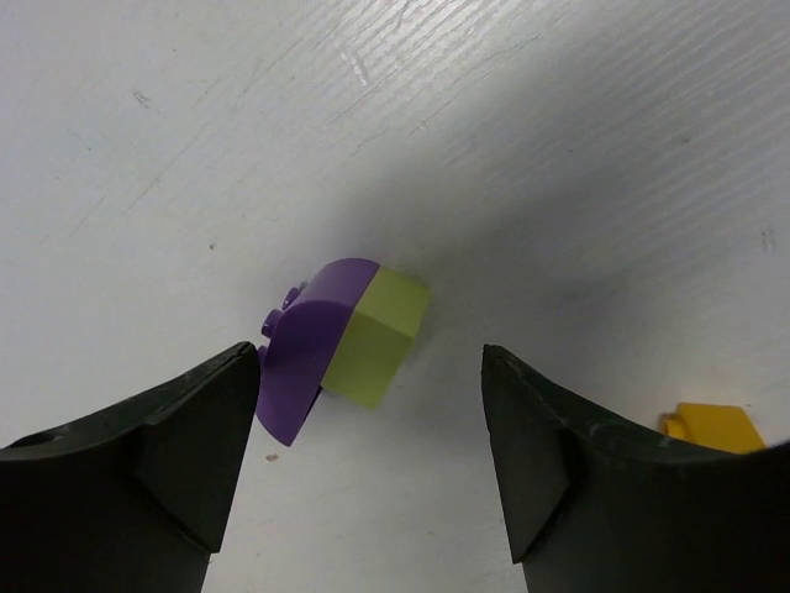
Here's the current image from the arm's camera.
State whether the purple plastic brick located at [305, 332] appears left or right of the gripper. From what I can see, left.
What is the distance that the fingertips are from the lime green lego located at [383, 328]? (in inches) The gap is 0.6 inches.
